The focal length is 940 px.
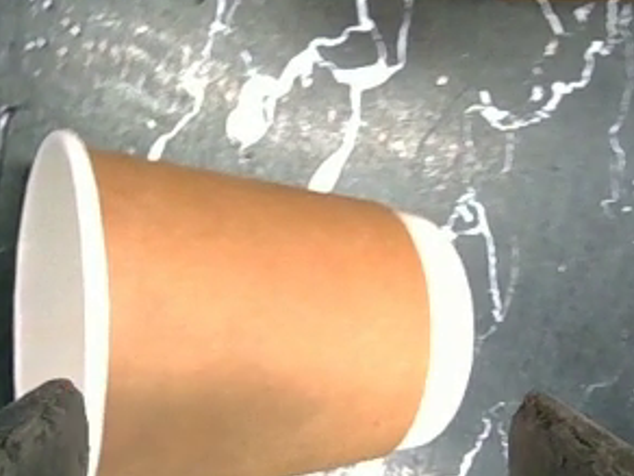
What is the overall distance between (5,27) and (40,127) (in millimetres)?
26

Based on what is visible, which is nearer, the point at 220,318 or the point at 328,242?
the point at 220,318

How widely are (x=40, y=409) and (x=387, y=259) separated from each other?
97 mm

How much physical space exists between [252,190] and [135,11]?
76 millimetres

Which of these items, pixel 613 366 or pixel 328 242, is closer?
pixel 328 242

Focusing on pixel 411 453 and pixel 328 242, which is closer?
pixel 328 242

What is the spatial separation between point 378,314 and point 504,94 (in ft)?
0.364

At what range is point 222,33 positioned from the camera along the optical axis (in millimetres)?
260

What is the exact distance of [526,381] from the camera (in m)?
0.295

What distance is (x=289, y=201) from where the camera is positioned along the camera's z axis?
0.208 metres

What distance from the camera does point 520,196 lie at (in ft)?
0.952

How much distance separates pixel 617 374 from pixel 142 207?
188mm

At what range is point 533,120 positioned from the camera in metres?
0.290

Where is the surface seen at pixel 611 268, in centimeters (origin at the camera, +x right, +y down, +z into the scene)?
(9.4, 1.0, 30.2)

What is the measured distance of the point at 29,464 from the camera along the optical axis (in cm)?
12.1

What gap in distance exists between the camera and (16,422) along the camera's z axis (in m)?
0.125

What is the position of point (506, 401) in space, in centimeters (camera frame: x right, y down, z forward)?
(6.0, 5.1, 29.3)

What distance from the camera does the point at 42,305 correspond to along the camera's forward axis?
22.0 centimetres

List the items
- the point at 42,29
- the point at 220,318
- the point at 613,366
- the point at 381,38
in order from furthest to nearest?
1. the point at 613,366
2. the point at 381,38
3. the point at 42,29
4. the point at 220,318

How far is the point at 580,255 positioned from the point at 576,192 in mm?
20

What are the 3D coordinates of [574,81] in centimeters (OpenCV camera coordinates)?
(7.9, -4.8, 29.4)

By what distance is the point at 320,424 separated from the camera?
200 millimetres

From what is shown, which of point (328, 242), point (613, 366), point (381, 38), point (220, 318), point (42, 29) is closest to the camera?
point (220, 318)
